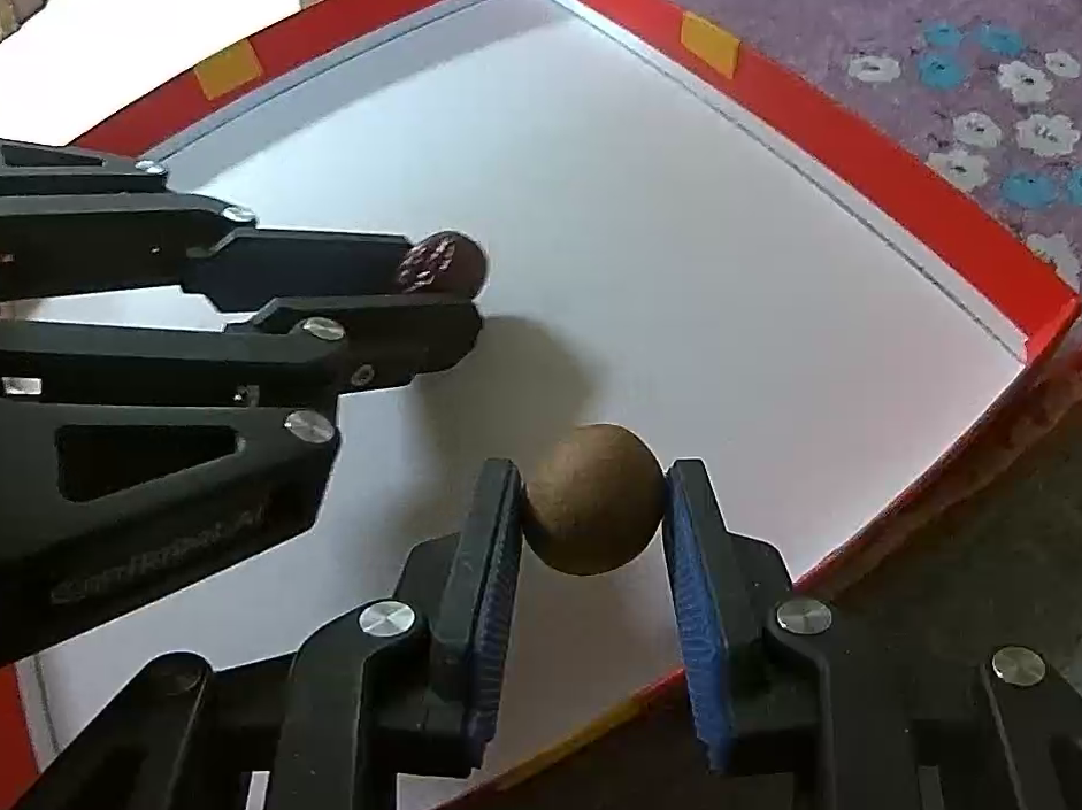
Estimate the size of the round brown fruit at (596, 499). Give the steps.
Actual size: about 2.5 cm
Edge pixels: (540, 556), (647, 449)
Size in pixels = sqrt((647 - 540)^2 + (556 - 449)^2) = 151 px
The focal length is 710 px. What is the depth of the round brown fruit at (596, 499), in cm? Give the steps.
Distance from the camera = focal length * actual size / size in pixels = 710 * 2.5 / 151 = 11.8 cm
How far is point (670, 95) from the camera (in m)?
0.22
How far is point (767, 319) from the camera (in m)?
0.17
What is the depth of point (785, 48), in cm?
24.3
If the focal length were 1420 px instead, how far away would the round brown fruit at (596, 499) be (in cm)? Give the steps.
Distance from the camera = focal length * actual size / size in pixels = 1420 * 2.5 / 151 = 23.5 cm
